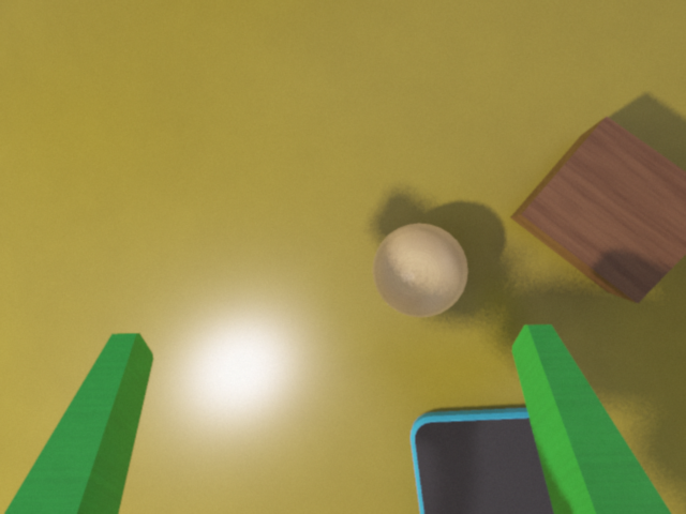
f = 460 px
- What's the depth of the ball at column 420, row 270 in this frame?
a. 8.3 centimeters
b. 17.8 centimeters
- b.
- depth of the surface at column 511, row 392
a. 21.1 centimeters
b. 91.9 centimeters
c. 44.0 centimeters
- a.
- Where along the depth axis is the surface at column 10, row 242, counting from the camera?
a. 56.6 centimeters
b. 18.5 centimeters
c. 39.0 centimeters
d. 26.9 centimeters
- d.
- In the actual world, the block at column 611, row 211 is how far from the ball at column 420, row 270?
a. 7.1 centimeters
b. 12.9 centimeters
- a.
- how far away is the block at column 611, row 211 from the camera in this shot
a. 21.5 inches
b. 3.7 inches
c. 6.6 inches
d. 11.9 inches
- c.
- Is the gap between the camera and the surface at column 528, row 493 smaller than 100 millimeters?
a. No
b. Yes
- a.
